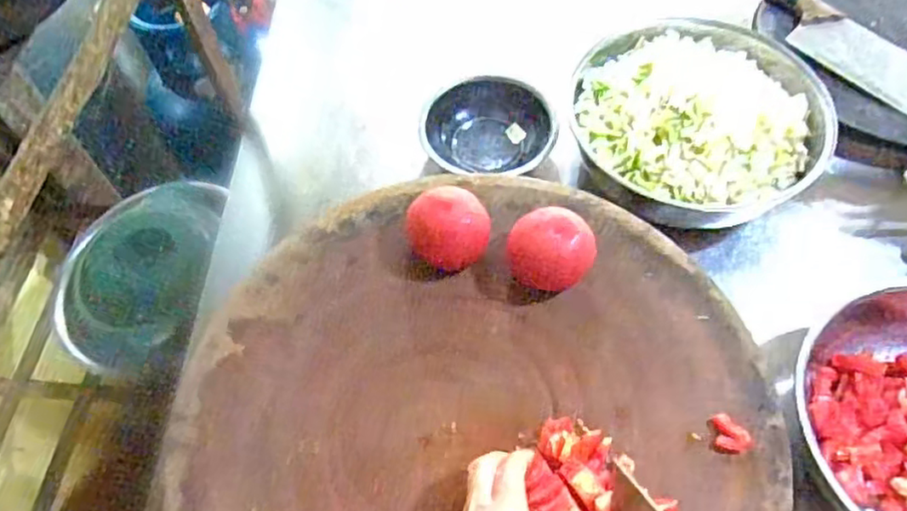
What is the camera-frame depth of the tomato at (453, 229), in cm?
58.5
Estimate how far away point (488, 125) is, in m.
0.722
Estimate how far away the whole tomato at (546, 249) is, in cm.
57.2
